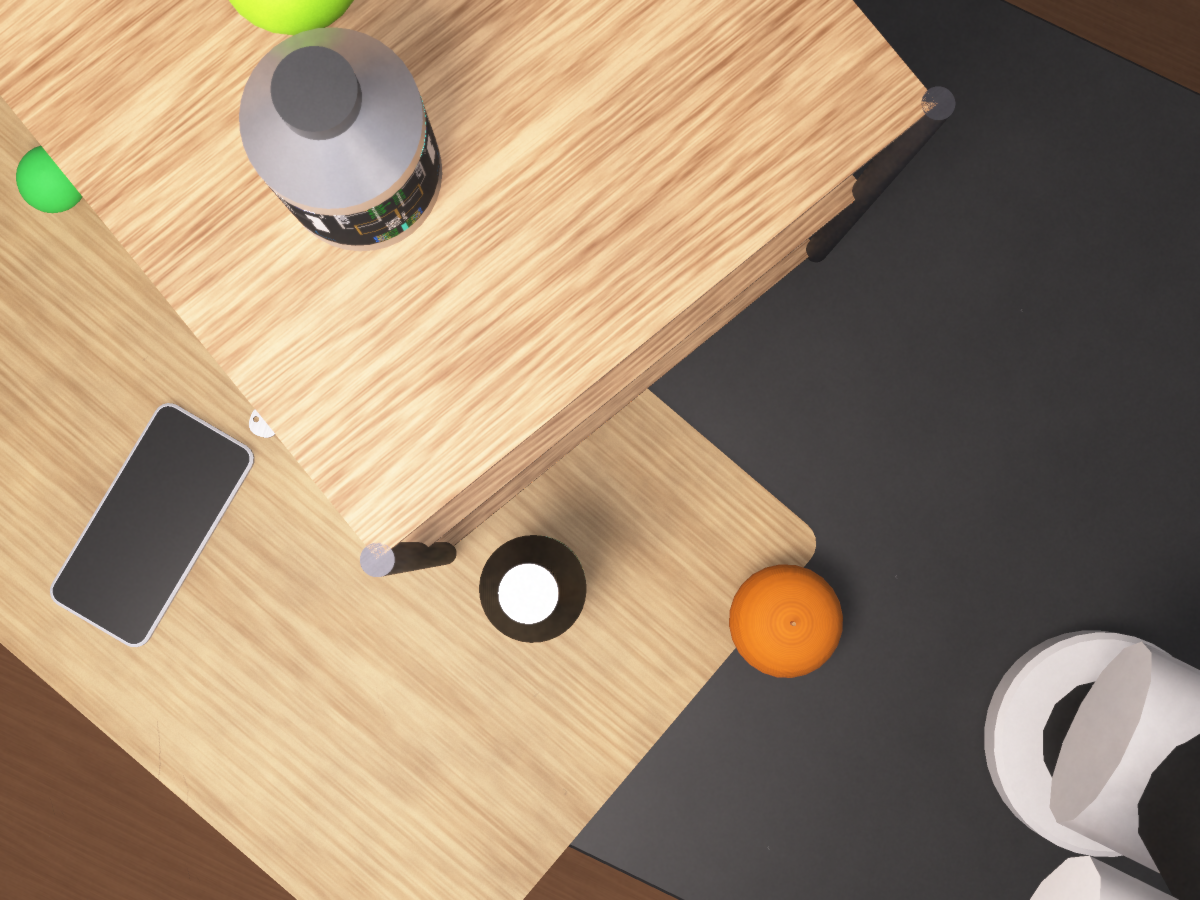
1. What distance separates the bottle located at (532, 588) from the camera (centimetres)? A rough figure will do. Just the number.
91
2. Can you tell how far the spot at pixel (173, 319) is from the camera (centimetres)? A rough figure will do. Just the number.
114
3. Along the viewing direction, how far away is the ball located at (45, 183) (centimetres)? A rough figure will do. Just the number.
110
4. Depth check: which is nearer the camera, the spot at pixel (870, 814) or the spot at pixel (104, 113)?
spot at pixel (104, 113)
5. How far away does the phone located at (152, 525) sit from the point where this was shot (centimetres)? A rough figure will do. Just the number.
113
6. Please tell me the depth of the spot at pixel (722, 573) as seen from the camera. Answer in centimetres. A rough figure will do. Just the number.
114
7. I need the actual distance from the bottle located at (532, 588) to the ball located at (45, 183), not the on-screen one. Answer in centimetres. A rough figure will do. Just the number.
43
